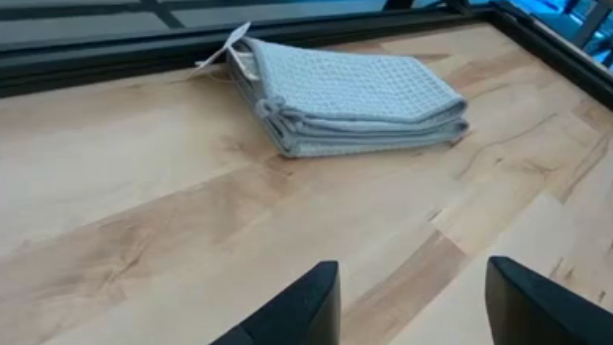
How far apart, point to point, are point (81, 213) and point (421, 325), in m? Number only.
0.178
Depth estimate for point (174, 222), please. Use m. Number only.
0.263
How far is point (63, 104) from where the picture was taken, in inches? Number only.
11.8
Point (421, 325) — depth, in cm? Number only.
26.6
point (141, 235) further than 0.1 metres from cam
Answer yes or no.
Yes
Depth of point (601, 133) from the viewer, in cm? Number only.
57.2
